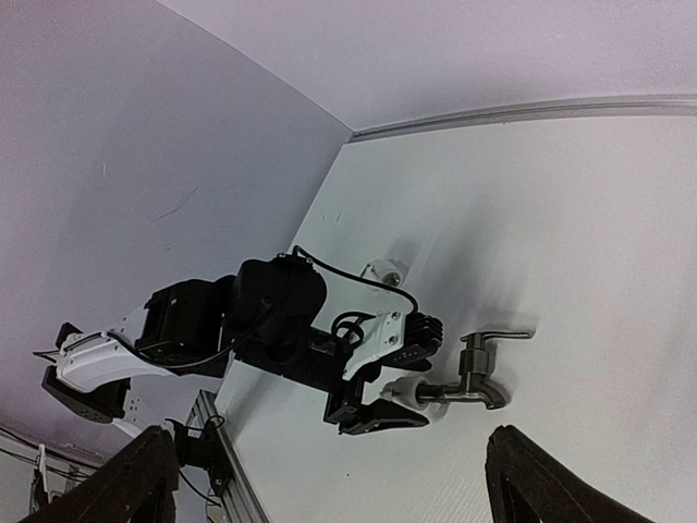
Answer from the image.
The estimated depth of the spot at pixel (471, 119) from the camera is 0.55 meters.
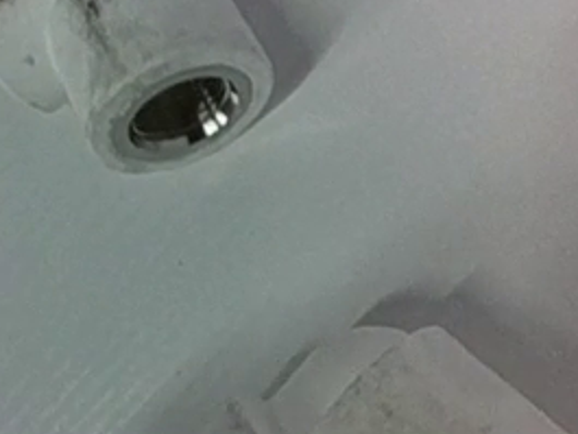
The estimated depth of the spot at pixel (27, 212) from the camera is 0.17 meters.
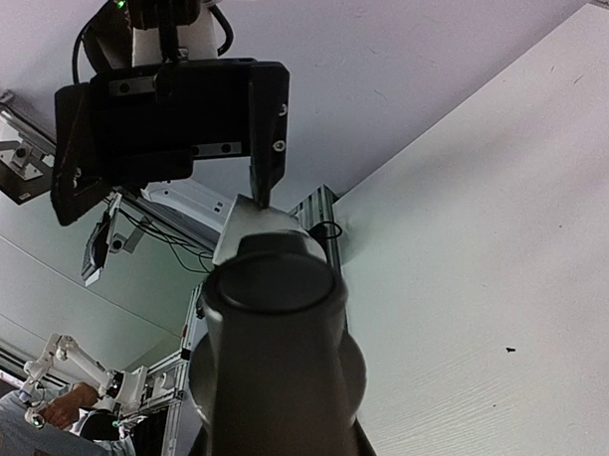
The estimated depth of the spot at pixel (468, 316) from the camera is 0.37 meters.
